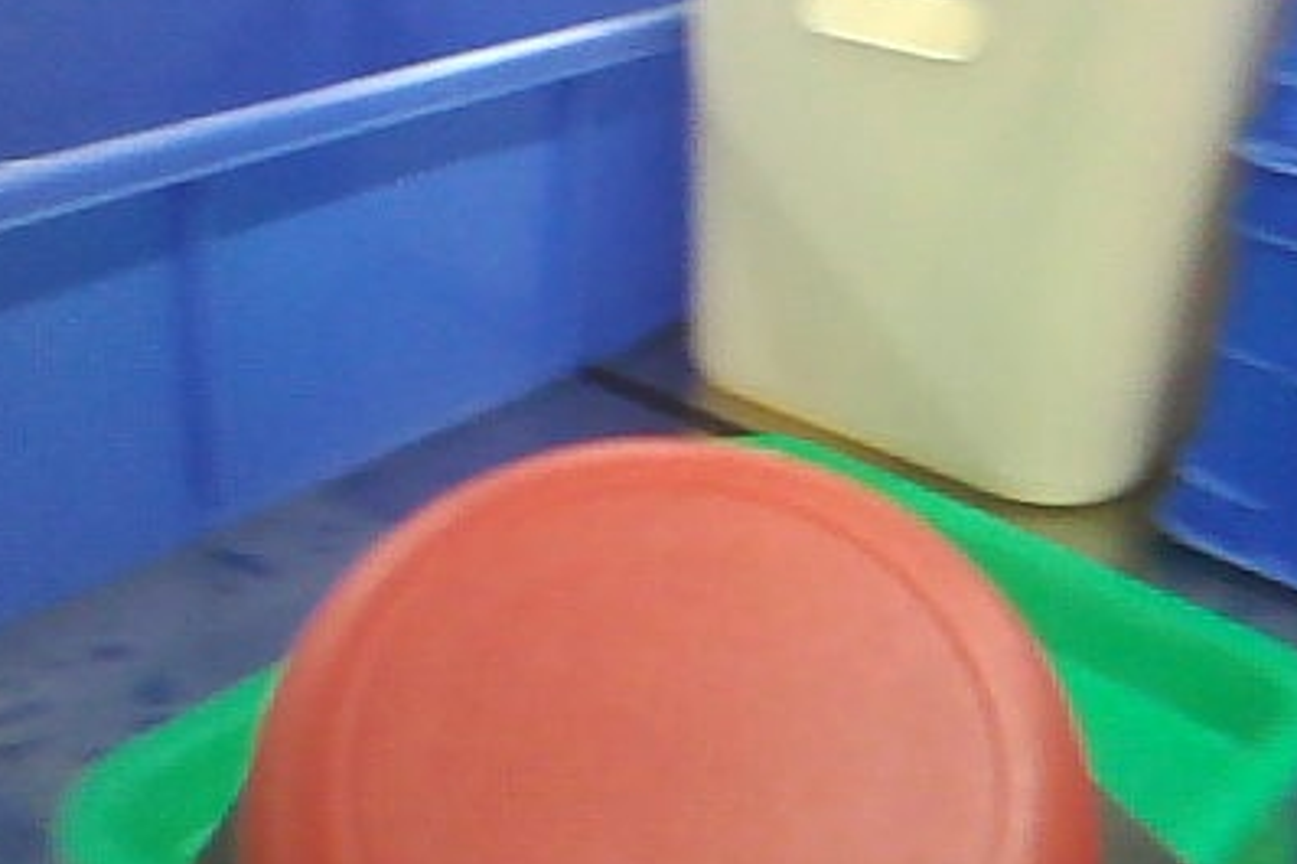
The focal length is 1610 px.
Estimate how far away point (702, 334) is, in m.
0.748
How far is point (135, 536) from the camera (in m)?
0.606
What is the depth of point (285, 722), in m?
0.078
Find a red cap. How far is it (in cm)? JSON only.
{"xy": [672, 839], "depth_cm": 7.2}
